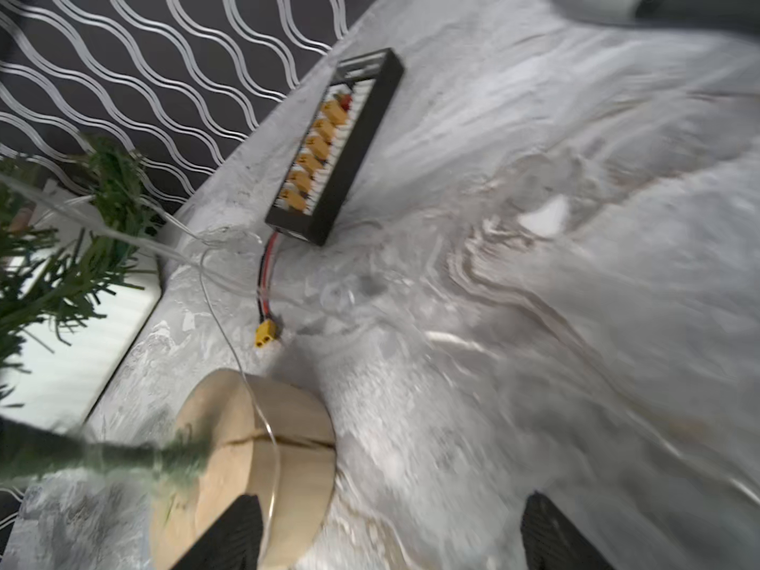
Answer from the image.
left-right and up-down from the gripper's centerline to the black connector board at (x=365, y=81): 27 mm left; 114 mm up
the yellow plug offset from gripper (L/R): 94 mm left
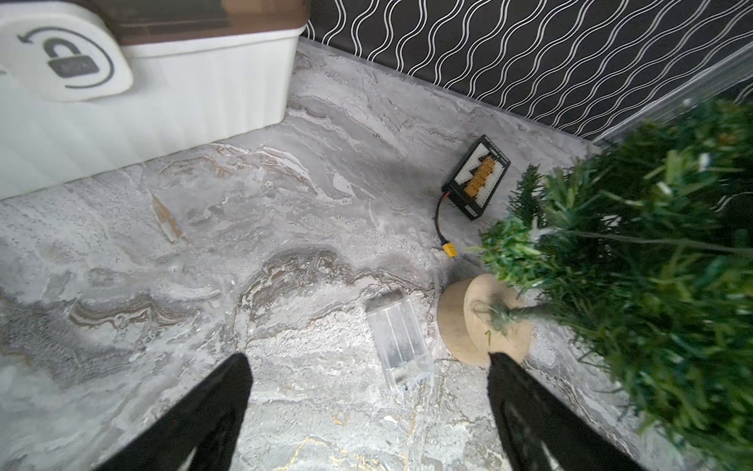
the black connector board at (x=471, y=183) offset from gripper (L/R): 150 mm right
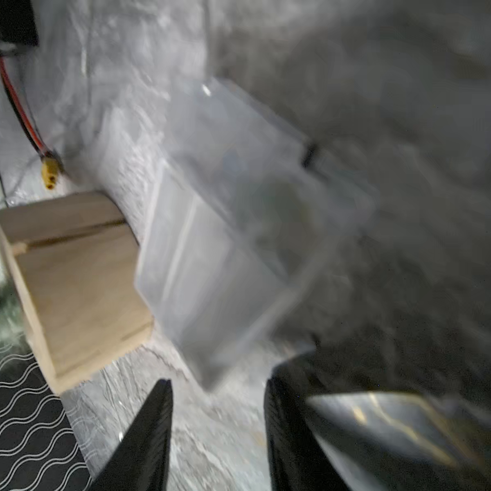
the yellow plug at (x=49, y=162) offset from gripper (L/R): 121 mm left
